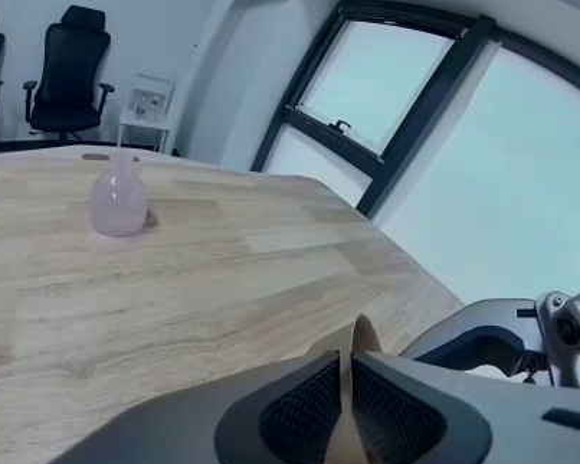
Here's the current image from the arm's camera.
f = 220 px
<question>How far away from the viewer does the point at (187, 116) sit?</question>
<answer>188.5 centimetres</answer>
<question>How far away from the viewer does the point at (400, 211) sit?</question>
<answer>94.9 centimetres</answer>
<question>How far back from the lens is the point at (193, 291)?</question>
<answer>24.1 centimetres</answer>
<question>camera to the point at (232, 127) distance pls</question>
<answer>138.4 centimetres</answer>
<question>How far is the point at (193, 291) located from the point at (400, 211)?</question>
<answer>96.7 centimetres</answer>
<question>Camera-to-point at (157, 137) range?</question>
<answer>182.5 centimetres</answer>
